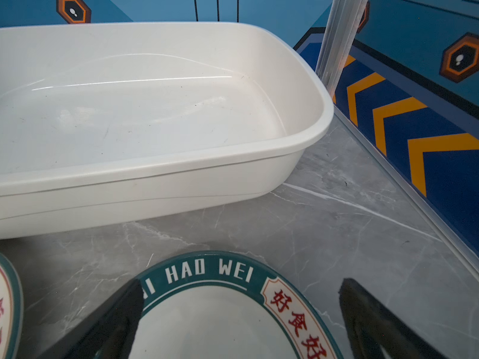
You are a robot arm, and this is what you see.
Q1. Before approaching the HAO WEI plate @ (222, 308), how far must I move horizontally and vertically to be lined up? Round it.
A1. 1 centimetre left, 7 centimetres down.

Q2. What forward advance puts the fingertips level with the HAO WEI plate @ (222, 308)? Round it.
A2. About 3 centimetres.

